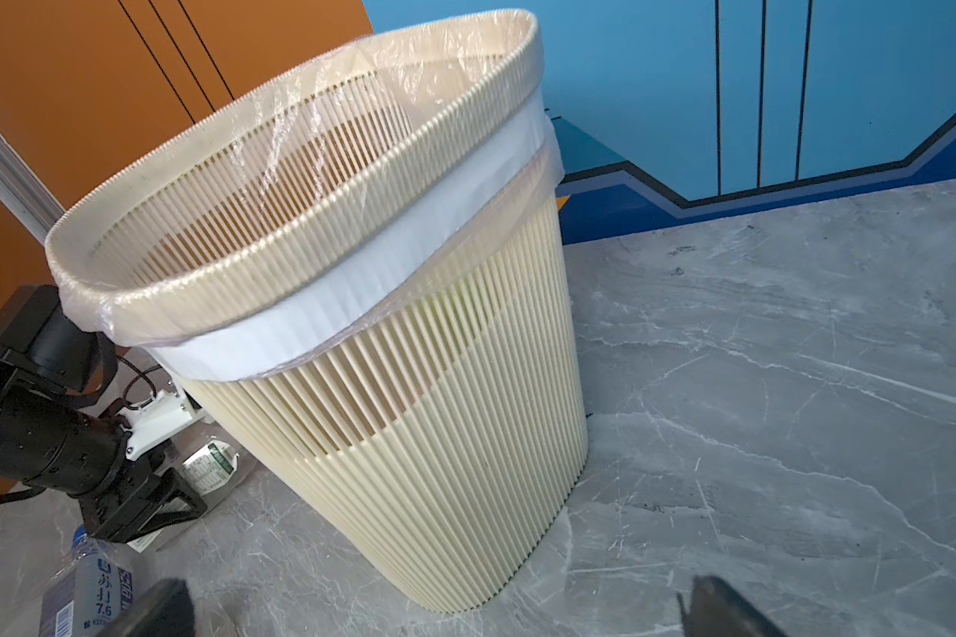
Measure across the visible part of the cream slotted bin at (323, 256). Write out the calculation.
Physical size ≈ 20.3 cm
Opposite edges: (247, 445), (538, 91)
Size in pixels = √((538 - 247)² + (445 - 91)²) = 458 px
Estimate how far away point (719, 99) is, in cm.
50.3
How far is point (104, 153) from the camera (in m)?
0.712
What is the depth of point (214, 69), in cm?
59.7
